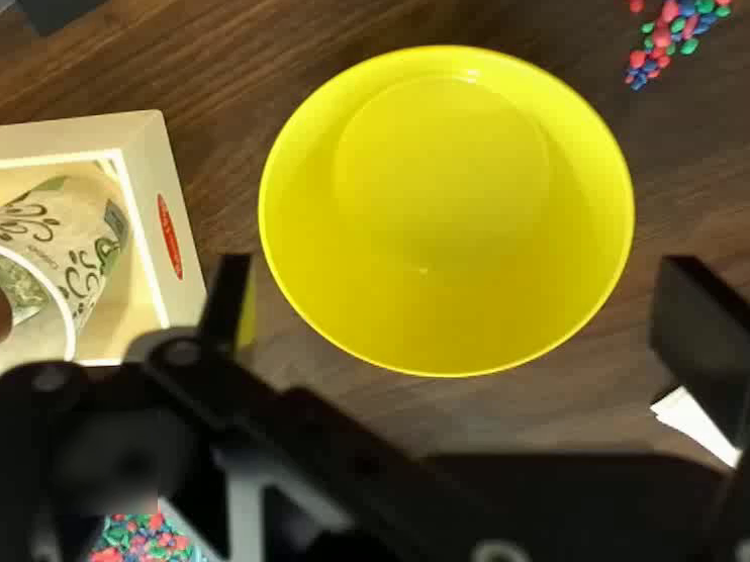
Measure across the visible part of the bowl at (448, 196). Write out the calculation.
Real size ≈ 17.3 cm
Opposite edges: (259, 211), (633, 211)
Size in pixels = 633 - 259 = 374 px
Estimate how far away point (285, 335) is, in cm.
47.6
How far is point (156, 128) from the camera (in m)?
0.413
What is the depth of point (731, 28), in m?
0.357
